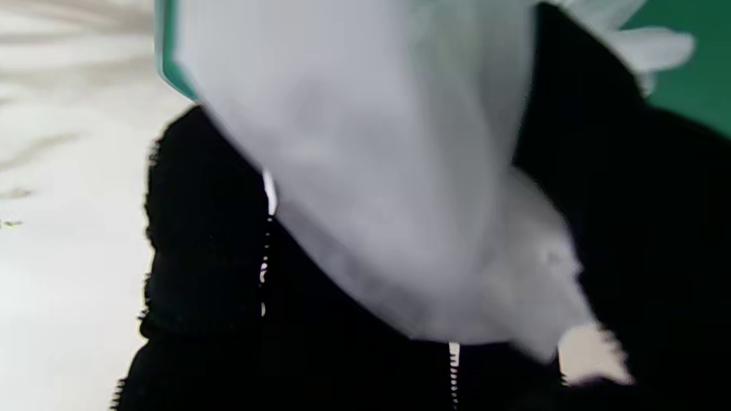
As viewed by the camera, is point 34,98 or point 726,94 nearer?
point 726,94

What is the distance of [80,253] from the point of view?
1.077ft

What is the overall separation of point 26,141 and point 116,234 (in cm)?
8.6

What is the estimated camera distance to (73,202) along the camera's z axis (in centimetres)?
32.5

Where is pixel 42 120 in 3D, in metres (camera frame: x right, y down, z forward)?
(-0.226, -0.060, 0.314)

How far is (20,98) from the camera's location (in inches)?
12.14

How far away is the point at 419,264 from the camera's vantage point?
9.8cm

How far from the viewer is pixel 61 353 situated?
1.074 feet

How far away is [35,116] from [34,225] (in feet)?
0.250

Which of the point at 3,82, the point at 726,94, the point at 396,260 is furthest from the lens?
the point at 3,82

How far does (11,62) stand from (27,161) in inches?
2.65

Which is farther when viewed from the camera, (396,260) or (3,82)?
(3,82)

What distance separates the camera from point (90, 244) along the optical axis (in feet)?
1.084

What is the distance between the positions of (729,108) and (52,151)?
0.388 meters

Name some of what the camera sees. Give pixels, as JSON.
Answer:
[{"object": "gloves", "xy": [374, 180]}]

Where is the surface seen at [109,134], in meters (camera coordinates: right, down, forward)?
(-0.188, -0.053, 0.329)

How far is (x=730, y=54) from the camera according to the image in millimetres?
130

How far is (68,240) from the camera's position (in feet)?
1.068
